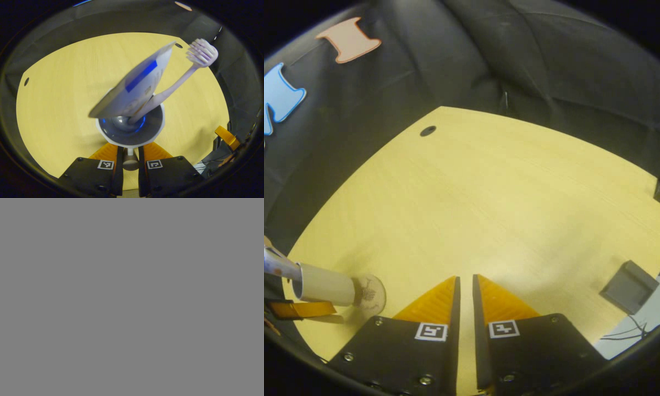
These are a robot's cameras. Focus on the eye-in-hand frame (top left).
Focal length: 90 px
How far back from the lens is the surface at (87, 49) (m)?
About 0.290 m
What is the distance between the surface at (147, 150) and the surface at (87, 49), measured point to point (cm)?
About 43.6 cm
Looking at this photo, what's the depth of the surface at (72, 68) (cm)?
About 25.5 cm
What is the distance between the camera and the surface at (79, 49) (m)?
About 0.290 m
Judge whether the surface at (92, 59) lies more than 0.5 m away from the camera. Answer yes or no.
No
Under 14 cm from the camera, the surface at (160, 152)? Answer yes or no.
Yes
